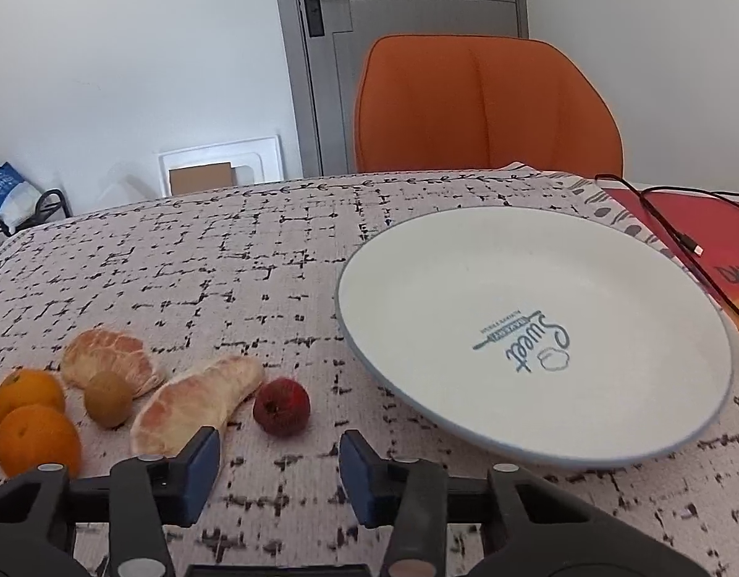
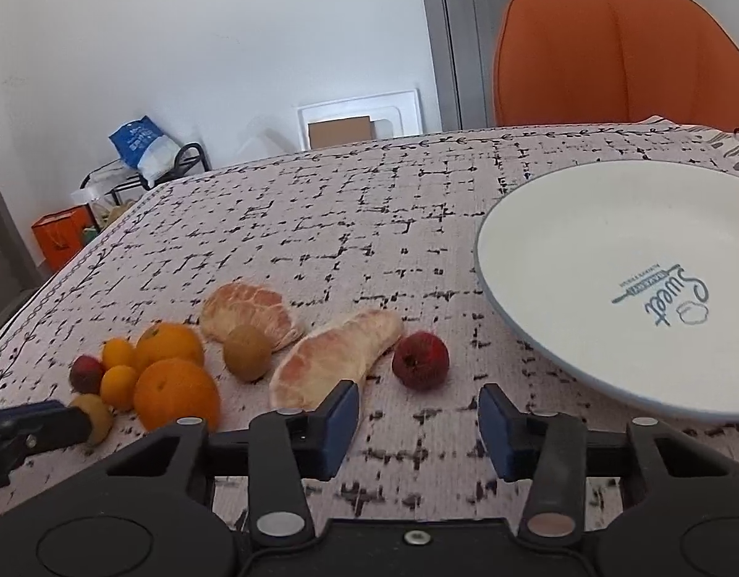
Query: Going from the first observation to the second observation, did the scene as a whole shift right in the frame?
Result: yes
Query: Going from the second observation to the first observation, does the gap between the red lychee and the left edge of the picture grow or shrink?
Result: shrink
